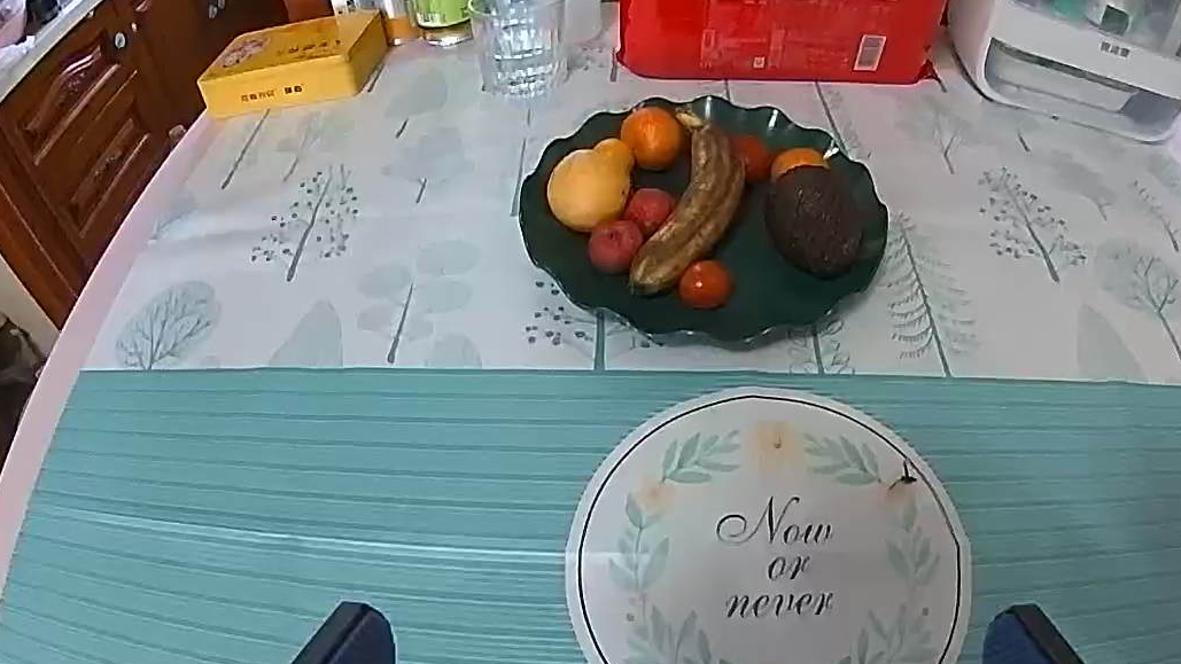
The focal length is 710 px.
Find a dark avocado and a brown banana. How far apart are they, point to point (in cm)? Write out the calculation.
Dark avocado: at (814, 221), depth ≈ 40.8 cm
Brown banana: at (699, 221), depth ≈ 42.1 cm
Difference across the image ≈ 6.9 cm
Depth difference = 42.1 - 40.8 = 1.3 cm
Straight-line distance = √(difference across the image² + depth difference²) = √(6.9² + 1.3²) = 7.0 cm
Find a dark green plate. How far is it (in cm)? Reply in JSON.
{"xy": [776, 294], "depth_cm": 43.2}
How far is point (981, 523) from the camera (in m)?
0.36
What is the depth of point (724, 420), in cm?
39.0
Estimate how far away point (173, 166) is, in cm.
52.6
